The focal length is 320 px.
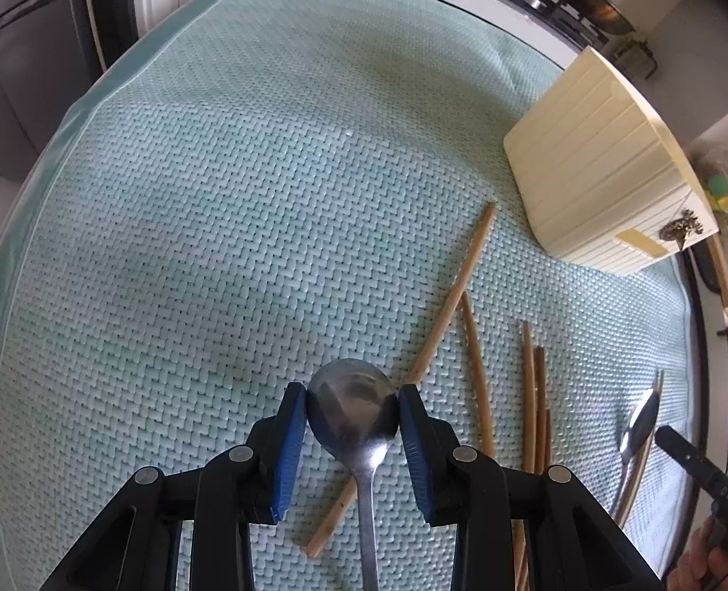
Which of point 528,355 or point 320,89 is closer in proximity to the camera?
point 528,355

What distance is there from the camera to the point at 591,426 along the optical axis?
0.184 m

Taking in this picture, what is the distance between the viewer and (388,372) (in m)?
0.154

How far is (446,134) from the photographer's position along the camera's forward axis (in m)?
0.224

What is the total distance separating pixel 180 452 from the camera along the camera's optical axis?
0.114 meters

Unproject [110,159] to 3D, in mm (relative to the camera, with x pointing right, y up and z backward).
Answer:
(-154, 87, -139)

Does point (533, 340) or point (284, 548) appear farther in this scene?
point (533, 340)

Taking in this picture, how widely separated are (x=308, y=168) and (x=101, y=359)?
15.2 centimetres

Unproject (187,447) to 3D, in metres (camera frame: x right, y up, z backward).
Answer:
(-0.078, -0.066, -0.115)

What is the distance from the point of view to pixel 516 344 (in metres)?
0.182

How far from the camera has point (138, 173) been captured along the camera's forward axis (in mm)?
145

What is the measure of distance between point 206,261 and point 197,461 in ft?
0.310

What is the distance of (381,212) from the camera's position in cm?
18.1

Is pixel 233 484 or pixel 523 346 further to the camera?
pixel 523 346

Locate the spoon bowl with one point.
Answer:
(350, 410)

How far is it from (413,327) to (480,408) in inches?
2.33

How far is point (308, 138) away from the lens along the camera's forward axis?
0.594 ft

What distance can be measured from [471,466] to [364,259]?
0.390 feet
